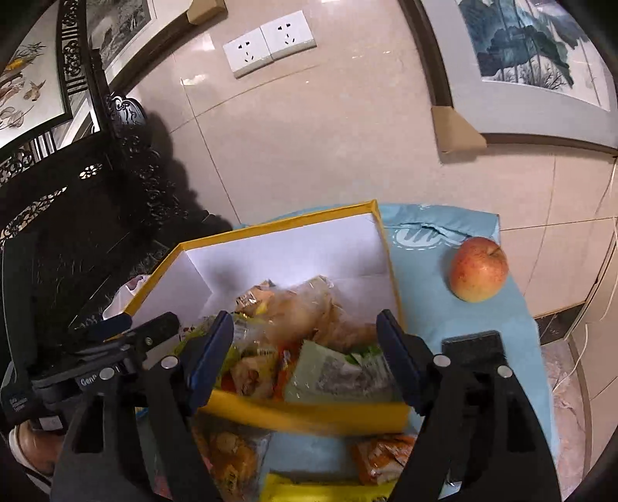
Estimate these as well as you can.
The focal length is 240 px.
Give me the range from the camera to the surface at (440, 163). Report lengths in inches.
Maybe 15.0 in.
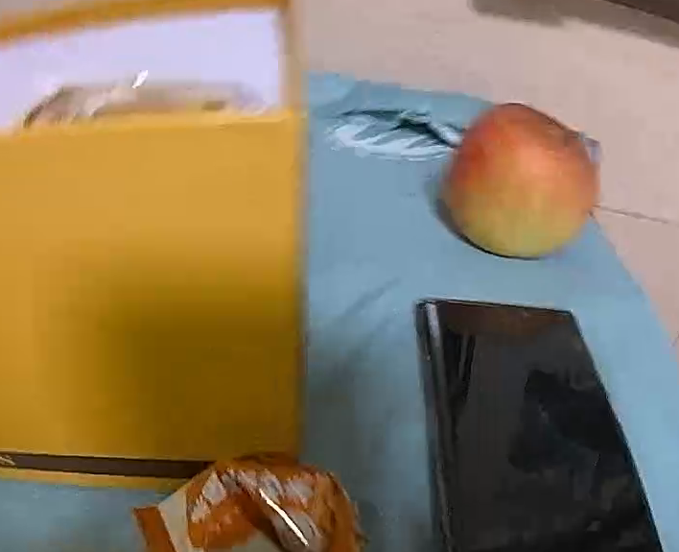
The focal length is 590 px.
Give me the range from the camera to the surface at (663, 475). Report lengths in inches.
Maybe 7.1 in.
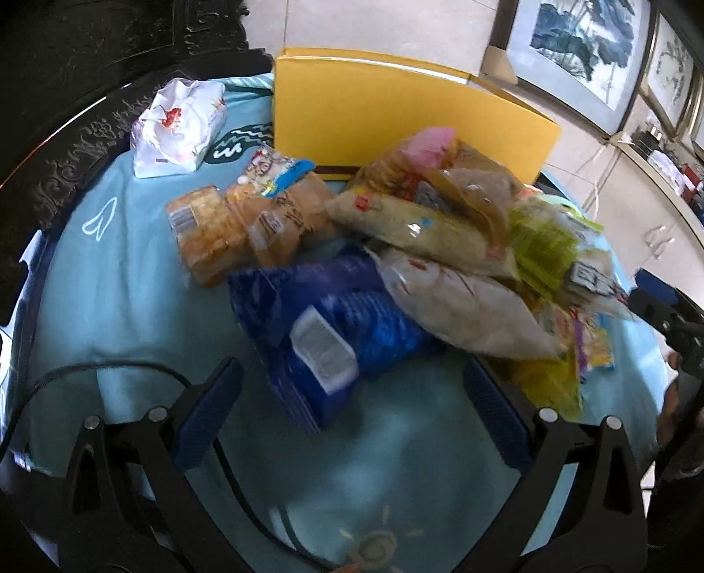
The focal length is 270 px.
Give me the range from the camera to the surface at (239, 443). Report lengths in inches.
Maybe 4.3 in.
